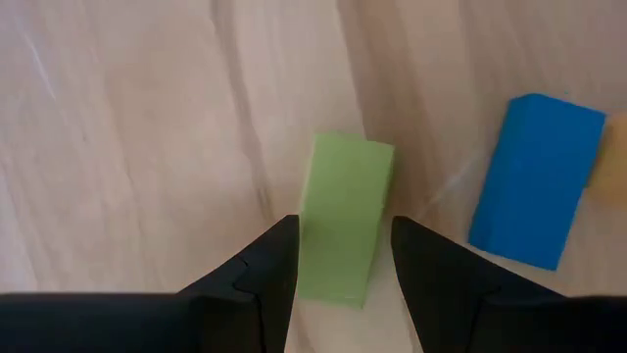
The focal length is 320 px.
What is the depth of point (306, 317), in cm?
12.8
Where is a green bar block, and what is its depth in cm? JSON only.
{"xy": [343, 196], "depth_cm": 11.1}
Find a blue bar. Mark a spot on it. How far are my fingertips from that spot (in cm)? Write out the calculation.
Where the fingertips would meet: pixel (345, 235), depth ≈ 11.0 cm
Blue bar: pixel (534, 181), depth ≈ 11.3 cm
Ahead = object depth − fingertip depth = 11.3 − 11.0 = 0.3 cm
Right of the fingertips ≈ 6.8 cm
Down from the fingertips ≈ -1.8 cm
Total distance = √(ahead² + right² + down²) = √(0.3² + 6.8² + (-1.8)²) = 7.0 cm
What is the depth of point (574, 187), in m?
0.11
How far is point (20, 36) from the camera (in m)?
0.12
